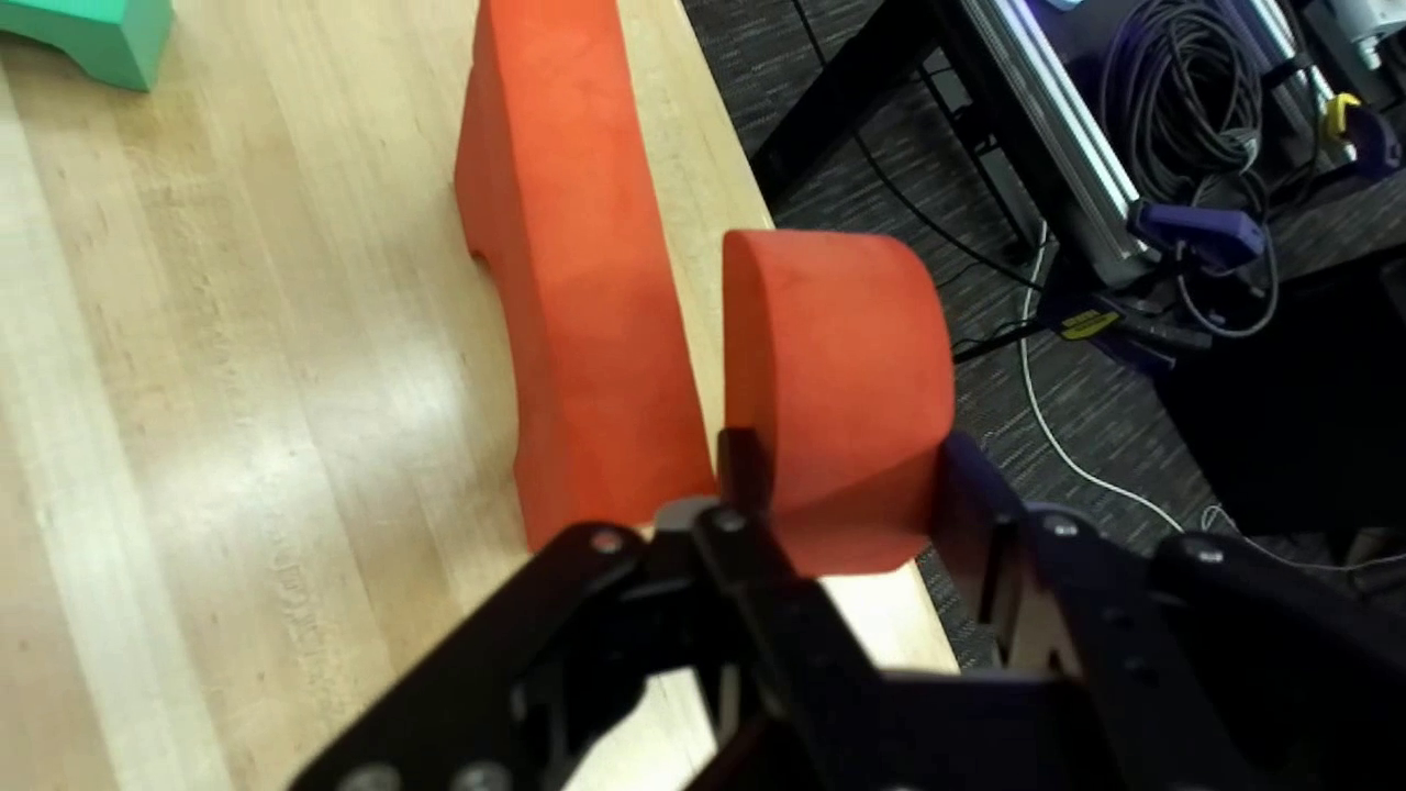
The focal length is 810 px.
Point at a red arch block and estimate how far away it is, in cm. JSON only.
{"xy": [841, 393], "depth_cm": 15.2}
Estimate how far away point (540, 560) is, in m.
0.112
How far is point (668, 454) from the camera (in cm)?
20.4
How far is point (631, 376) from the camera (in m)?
0.206
